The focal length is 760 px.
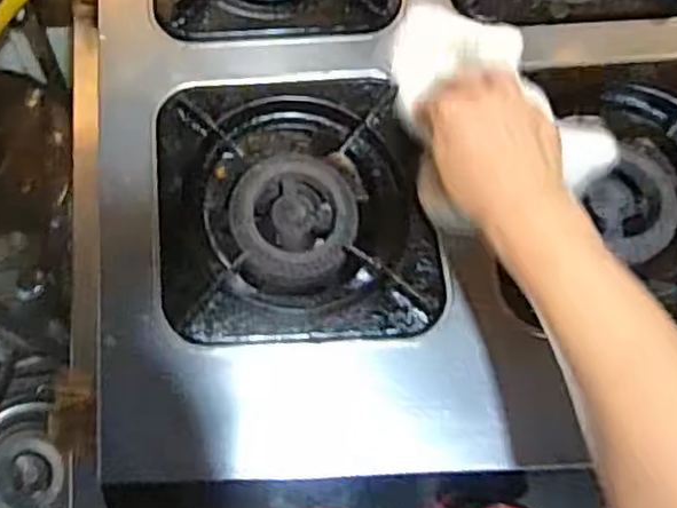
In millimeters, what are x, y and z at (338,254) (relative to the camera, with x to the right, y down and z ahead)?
(-6, -2, 536)

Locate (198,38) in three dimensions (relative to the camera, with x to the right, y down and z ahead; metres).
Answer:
(-0.105, -0.159, 0.540)

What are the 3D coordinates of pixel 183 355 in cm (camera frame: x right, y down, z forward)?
(-10.4, 6.4, 49.3)

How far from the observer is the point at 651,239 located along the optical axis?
0.582 metres

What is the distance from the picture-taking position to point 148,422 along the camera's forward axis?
0.487 metres

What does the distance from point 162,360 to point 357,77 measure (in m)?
0.242

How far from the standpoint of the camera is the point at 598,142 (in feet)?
1.699

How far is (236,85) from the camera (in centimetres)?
53.1

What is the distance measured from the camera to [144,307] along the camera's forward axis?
492 millimetres

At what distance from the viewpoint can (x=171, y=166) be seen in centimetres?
51.5

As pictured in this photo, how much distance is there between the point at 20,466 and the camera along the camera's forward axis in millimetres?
1096

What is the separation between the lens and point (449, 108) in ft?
1.514

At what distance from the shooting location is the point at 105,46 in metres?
0.524
